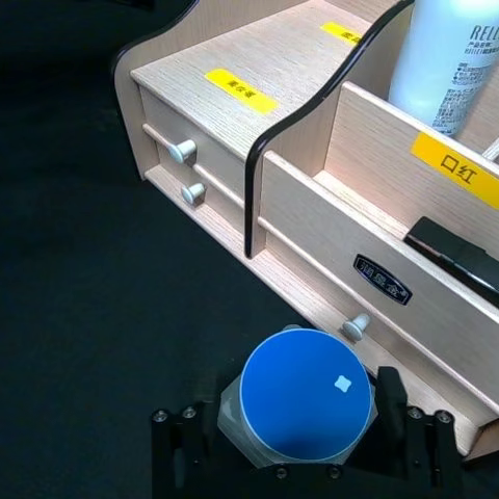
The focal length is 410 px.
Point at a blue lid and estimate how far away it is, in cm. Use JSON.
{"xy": [305, 394], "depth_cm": 16.4}
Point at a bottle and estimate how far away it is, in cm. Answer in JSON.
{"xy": [454, 42], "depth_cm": 17.1}
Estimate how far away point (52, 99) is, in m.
0.35
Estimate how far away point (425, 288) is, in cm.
16.8
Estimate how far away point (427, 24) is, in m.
0.17
